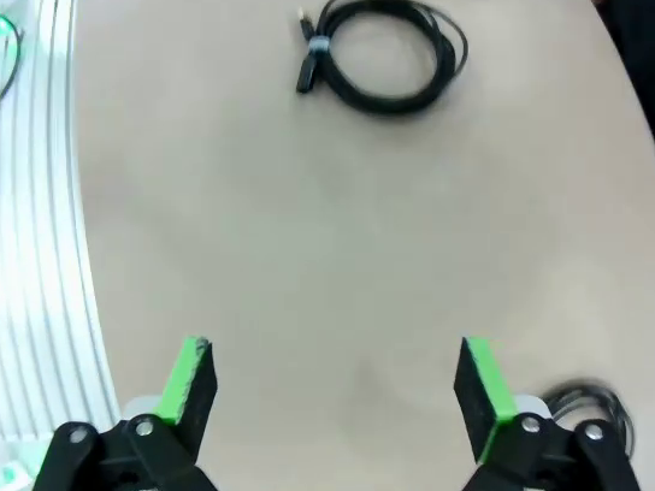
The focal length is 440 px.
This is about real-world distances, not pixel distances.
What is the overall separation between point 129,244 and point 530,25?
452mm

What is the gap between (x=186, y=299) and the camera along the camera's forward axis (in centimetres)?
32.6

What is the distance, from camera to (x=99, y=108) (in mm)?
340

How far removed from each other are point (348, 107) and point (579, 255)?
253mm

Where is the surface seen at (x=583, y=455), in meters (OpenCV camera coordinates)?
(0.060, 0.049, 0.082)

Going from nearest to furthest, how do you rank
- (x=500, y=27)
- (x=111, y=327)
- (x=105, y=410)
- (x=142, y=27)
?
(x=111, y=327)
(x=142, y=27)
(x=500, y=27)
(x=105, y=410)

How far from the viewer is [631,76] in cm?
45.9

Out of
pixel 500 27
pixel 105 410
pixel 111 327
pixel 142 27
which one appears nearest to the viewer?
pixel 111 327

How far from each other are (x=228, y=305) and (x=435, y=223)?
17.9 centimetres

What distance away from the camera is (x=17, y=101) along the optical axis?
48.0cm

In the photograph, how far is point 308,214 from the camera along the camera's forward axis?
34.4cm

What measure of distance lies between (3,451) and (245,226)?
0.452 metres

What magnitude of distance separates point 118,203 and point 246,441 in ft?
0.715

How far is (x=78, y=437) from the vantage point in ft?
0.274

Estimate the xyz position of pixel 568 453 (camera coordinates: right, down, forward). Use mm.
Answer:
(59, 51, 87)

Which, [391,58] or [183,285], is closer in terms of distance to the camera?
[183,285]

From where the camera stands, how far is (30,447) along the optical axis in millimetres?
408

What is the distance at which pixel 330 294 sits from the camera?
337 millimetres

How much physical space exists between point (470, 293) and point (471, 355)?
0.235m

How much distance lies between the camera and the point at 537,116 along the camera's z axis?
14.87 inches

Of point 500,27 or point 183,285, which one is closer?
point 183,285

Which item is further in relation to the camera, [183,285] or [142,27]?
[142,27]

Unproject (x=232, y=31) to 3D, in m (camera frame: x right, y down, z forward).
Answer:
(-0.086, -0.196, 0.360)
